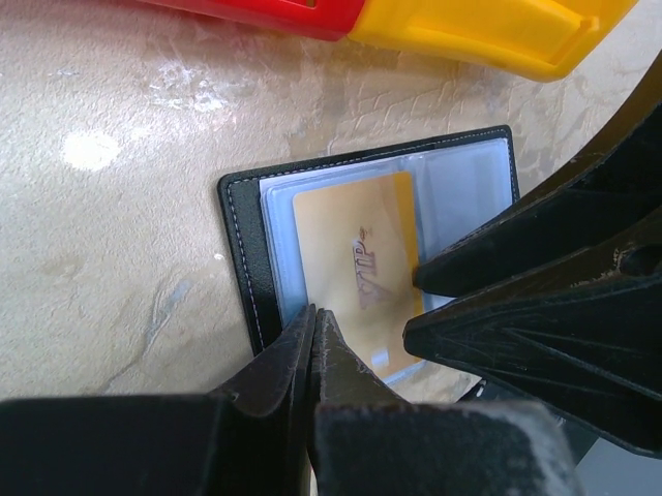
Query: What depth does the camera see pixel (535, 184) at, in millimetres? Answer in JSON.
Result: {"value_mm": 232}
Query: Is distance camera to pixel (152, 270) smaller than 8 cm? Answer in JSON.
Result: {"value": false}
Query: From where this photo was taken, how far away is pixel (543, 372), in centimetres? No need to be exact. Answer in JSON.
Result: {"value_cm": 13}
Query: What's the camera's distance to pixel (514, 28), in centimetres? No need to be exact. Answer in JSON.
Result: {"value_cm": 15}
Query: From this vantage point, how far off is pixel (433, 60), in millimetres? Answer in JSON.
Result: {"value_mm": 181}
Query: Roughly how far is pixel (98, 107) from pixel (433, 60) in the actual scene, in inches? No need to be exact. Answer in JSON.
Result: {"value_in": 5}
